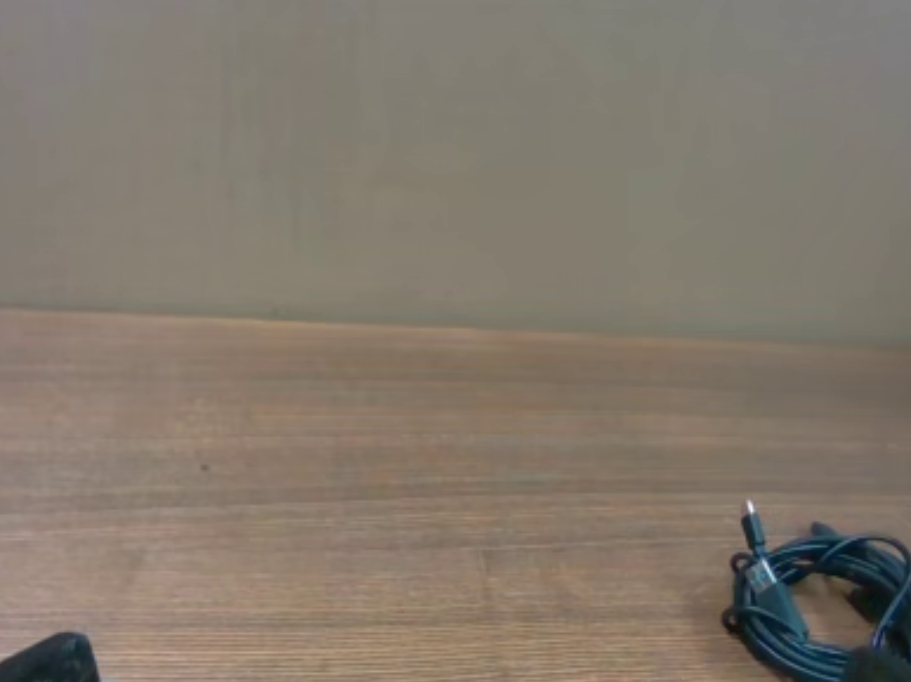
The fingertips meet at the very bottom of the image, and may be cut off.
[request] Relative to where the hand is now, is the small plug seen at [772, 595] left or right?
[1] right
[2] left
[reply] [1]
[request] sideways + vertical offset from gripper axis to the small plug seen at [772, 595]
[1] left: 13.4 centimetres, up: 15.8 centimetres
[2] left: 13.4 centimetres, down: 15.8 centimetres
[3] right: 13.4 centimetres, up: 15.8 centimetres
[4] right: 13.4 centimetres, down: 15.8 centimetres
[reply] [4]
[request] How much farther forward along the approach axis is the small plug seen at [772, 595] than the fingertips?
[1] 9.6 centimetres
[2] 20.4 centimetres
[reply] [2]
